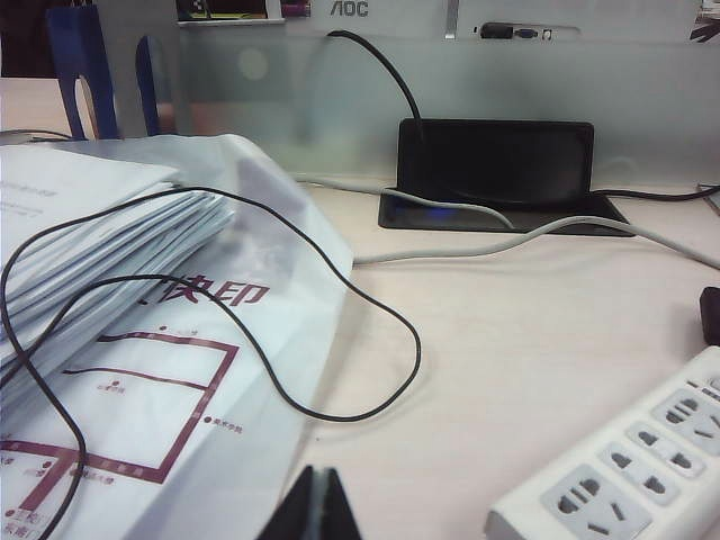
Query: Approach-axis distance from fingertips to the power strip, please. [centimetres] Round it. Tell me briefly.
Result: Roughly 9 cm.
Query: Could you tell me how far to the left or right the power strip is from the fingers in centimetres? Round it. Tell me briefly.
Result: My estimate is 13 cm right.
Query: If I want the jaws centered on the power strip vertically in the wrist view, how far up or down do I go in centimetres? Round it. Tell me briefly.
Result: Jog 12 cm down.
